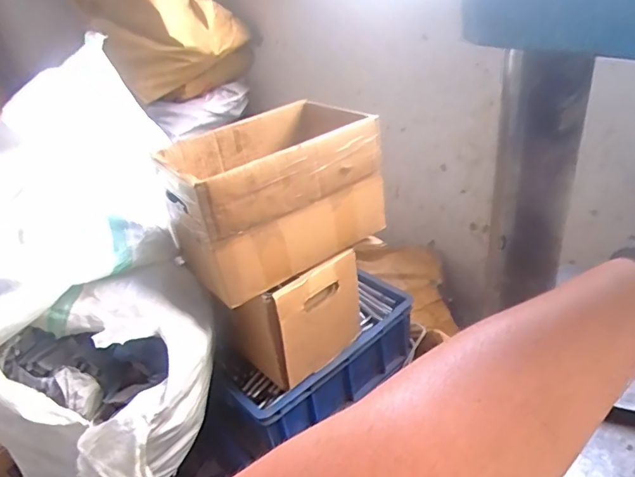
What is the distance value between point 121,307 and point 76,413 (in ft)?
0.509

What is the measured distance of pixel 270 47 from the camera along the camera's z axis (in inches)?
59.05

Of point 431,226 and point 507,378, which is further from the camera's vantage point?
point 431,226

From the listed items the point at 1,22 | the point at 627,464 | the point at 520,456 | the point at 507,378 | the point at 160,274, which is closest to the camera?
the point at 520,456

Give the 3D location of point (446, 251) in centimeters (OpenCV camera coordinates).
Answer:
(36.2, 3.6, 133.6)

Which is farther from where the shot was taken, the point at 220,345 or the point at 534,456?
the point at 220,345

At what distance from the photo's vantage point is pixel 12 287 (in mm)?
630

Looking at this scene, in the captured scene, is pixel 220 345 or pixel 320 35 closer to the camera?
pixel 220 345

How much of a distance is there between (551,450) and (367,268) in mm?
999

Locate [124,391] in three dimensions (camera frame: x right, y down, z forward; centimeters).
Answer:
(-29.0, 22.9, 71.5)

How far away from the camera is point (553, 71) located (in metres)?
0.343

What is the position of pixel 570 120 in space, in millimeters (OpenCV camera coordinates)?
(193, -90, 363)

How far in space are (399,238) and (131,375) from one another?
0.853m

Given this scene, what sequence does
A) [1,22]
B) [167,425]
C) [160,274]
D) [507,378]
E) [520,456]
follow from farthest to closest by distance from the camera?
[1,22], [160,274], [167,425], [507,378], [520,456]

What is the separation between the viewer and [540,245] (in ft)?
1.425

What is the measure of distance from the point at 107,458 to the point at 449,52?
108.8 cm

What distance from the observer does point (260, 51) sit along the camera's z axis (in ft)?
4.936

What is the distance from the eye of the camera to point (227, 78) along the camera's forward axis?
148.6cm

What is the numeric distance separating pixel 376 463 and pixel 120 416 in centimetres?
48.0

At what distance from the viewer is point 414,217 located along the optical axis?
52.57 inches

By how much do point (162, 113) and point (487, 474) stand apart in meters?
1.324

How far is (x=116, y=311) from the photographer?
0.657 metres

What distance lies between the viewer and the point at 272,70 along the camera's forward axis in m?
1.571
